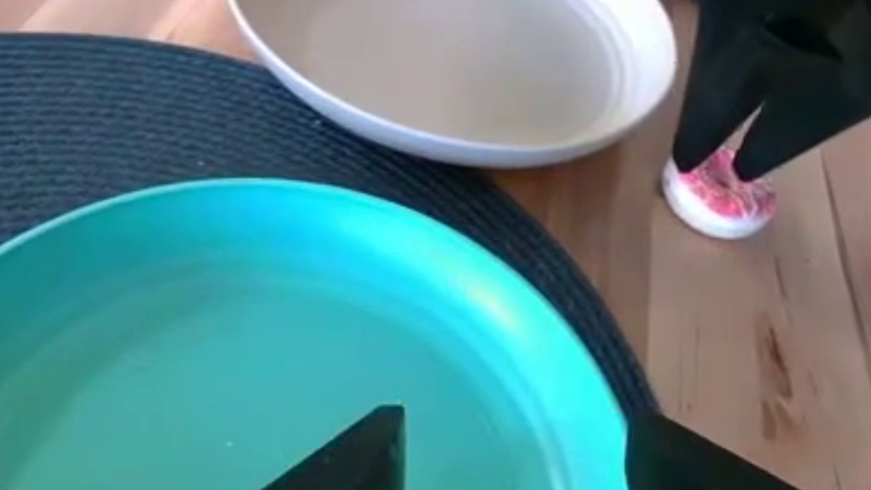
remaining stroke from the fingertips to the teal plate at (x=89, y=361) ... 92 mm
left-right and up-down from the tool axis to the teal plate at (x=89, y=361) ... left 120 mm, down 25 mm
